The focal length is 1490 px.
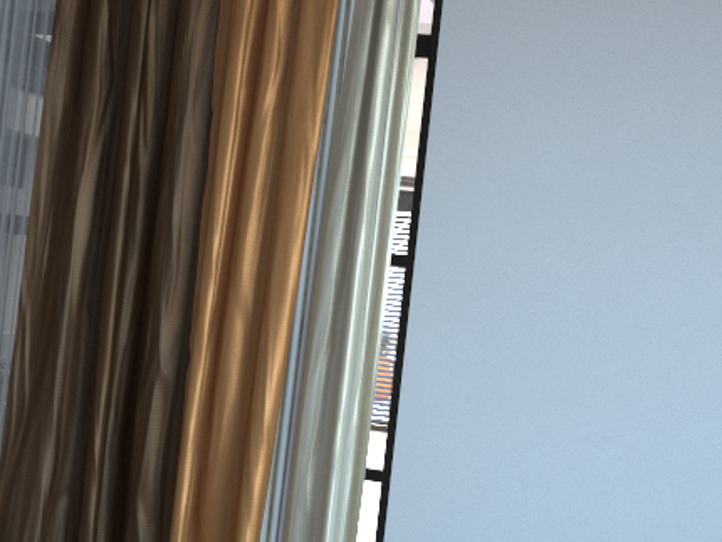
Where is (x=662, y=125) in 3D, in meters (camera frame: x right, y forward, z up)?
(0.64, 3.16, 0.31)

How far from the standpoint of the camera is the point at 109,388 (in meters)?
3.31

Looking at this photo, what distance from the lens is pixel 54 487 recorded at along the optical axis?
3327 mm

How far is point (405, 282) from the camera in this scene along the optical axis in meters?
3.51

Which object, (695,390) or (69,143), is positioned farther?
(69,143)

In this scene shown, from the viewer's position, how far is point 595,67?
3.20 m

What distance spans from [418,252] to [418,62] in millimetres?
515

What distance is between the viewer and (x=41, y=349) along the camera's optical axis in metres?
3.32

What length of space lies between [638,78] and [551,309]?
1.73 ft

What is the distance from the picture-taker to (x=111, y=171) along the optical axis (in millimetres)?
3376

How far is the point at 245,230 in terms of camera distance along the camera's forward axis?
3296 mm

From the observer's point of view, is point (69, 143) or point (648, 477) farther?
point (69, 143)

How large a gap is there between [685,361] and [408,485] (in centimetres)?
66

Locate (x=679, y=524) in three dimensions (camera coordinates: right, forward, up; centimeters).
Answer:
(67, 312, -53)

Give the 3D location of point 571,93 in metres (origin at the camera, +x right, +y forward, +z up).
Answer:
(0.45, 3.22, 0.38)

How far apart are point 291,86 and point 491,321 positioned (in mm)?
676

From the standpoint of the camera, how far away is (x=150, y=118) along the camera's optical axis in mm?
3387

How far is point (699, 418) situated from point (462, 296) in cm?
57

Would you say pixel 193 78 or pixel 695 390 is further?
pixel 193 78

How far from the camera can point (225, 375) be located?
3.29 m

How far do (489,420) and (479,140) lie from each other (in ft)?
2.01
